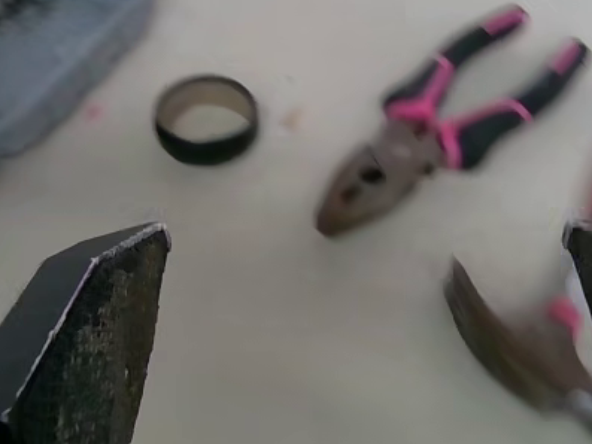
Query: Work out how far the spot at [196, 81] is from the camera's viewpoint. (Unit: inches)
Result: 10
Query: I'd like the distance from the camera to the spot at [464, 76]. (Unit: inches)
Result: 10
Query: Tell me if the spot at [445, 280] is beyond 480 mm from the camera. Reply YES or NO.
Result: NO
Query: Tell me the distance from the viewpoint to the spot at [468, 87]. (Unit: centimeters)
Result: 25
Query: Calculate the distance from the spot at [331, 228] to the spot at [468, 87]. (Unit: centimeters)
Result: 10
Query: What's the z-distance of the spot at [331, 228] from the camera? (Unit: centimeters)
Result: 21
